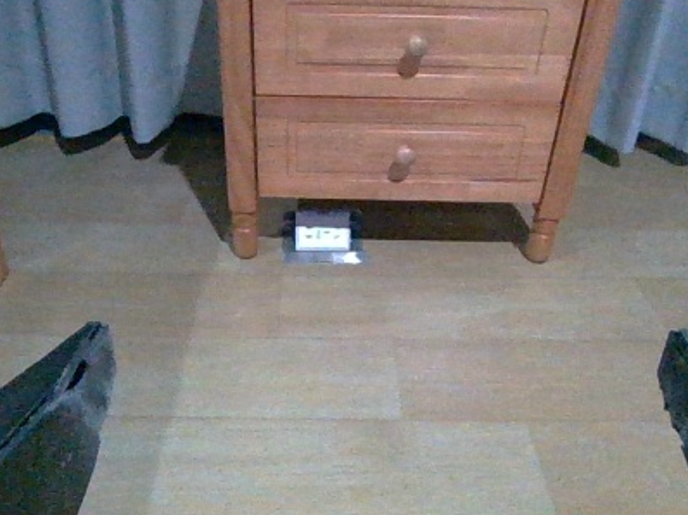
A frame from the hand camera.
From this vantage point, how far off is point column 248, row 470?
Approximately 69.7 cm.
what's the real distance point column 436, row 496 to the small white socket box at column 324, row 239
Approximately 40.1 cm.
I'd like the distance from the camera to the small white socket box at column 324, row 239.
Approximately 96.7 cm.
What depth does the camera see point column 543, row 35 at?
Approximately 77.7 cm.
Quick one: depth of point column 282, row 4?
Approximately 74.2 cm.
Let me know the depth of point column 574, row 251.
Approximately 102.9 cm.
From the camera, how far is point column 436, row 496?
Approximately 68.1 cm.
